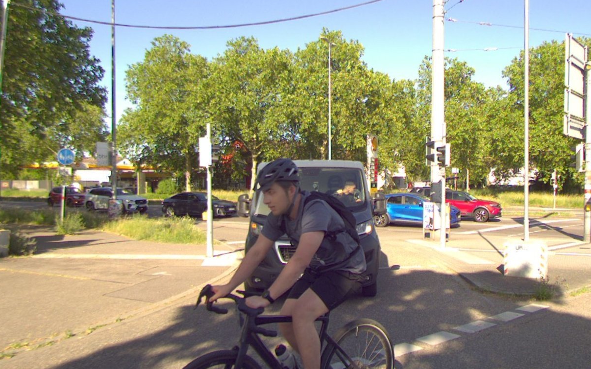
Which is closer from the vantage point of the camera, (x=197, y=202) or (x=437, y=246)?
(x=437, y=246)

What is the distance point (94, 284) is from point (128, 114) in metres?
51.6

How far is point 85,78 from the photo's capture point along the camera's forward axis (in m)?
21.2

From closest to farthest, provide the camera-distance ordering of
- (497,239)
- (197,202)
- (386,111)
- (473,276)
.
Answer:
(473,276)
(497,239)
(197,202)
(386,111)

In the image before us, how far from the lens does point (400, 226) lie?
21.5 m

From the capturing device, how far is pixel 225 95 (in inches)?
1920

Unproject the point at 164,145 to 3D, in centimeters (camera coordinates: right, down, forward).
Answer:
(-1644, -476, 6289)

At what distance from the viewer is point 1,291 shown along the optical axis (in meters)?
7.75

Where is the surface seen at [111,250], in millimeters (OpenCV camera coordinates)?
(-4942, 1718, 13476)

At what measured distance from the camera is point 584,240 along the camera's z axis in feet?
49.7

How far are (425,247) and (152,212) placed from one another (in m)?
21.9

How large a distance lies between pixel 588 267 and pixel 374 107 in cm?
3781

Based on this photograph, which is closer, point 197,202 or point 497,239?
point 497,239

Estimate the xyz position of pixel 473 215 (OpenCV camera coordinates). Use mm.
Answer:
(9798, 1652, 26148)

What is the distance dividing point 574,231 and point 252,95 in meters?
36.4

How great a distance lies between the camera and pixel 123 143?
60.7m

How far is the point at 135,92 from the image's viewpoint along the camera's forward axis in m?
53.4

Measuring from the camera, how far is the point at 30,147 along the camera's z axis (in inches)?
2940

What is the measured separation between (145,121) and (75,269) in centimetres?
4447

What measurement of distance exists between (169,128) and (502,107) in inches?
1648

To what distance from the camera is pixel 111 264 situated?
10808 millimetres

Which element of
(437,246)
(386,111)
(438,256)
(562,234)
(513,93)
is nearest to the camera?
(438,256)

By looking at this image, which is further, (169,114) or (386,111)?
(169,114)
